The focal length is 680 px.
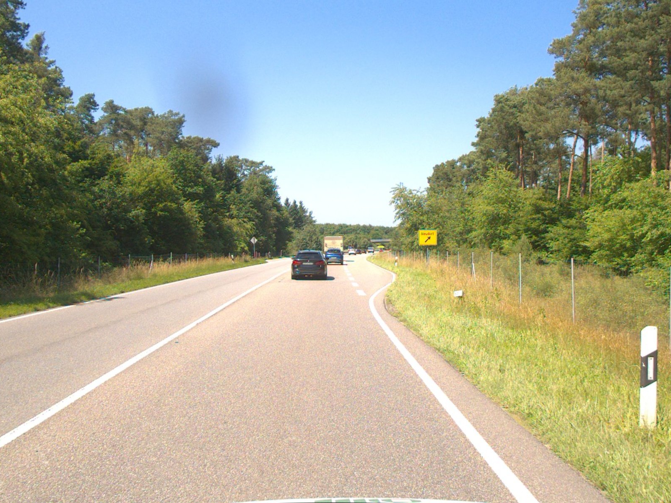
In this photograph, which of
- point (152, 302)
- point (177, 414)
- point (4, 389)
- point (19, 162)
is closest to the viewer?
point (177, 414)

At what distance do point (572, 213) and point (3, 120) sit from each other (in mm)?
43686

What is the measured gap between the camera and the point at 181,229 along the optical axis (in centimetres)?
5817

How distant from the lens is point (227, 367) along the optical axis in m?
8.77

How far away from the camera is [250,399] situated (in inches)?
274

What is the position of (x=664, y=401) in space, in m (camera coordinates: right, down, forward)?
(3.40, 1.48, 7.04)

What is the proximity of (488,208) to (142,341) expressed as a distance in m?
61.7

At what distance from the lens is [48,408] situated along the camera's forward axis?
6470 millimetres

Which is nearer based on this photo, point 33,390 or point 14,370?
point 33,390

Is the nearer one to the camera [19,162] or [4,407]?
[4,407]

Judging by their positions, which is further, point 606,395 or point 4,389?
point 4,389

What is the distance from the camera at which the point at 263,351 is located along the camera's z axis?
33.8ft

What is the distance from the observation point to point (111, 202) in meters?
49.7

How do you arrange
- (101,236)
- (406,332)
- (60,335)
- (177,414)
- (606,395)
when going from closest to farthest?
1. (177,414)
2. (606,395)
3. (60,335)
4. (406,332)
5. (101,236)

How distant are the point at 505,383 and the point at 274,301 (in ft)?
41.6

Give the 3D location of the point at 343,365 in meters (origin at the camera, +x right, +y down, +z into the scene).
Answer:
(0.10, 1.47, 9.12)

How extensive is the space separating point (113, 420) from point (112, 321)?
831cm

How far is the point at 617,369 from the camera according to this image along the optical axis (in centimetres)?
903

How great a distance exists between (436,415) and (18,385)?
4.67m

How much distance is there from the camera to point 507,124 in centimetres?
7567

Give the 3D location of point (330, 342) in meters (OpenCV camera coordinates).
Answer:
(-0.09, 1.44, 11.32)

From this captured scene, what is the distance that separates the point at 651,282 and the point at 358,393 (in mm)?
18136

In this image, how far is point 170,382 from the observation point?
779 cm
